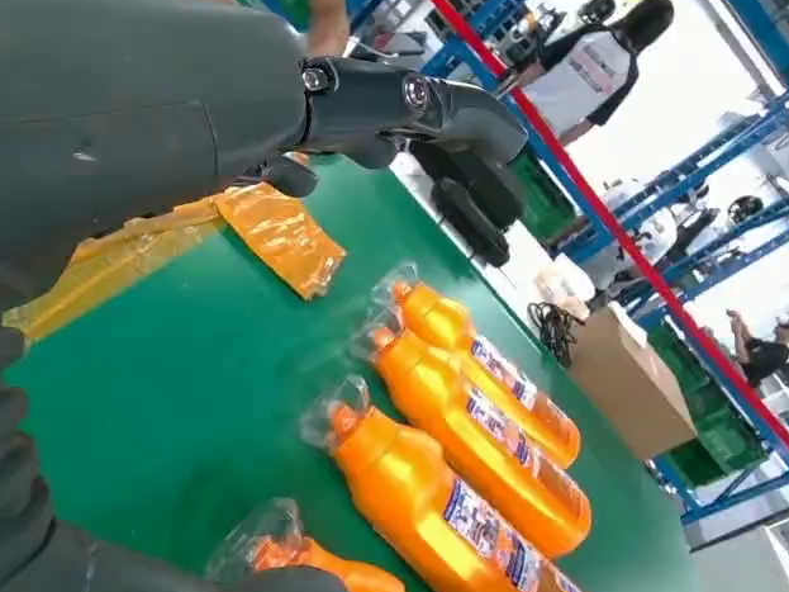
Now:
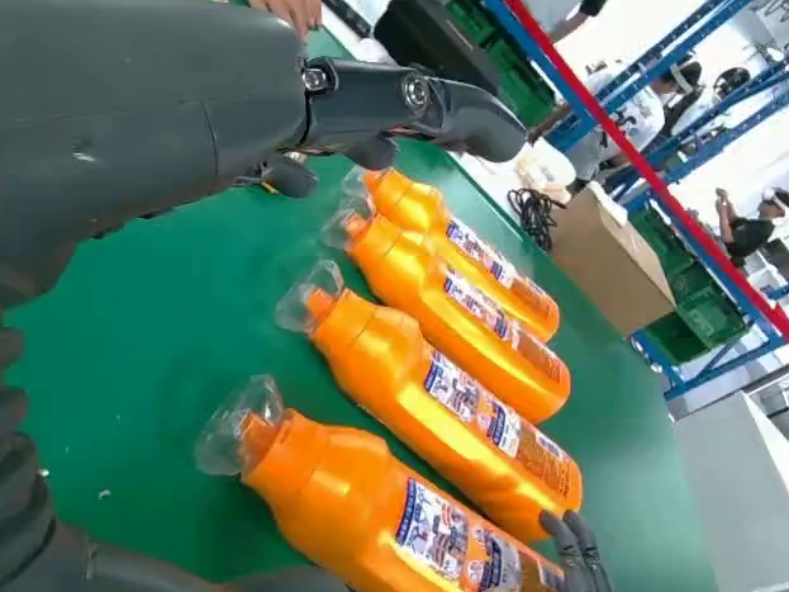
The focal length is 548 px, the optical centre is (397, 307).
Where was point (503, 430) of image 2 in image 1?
[522, 569]
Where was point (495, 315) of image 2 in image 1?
[517, 438]
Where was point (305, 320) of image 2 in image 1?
[328, 435]
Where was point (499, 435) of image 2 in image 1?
[518, 574]
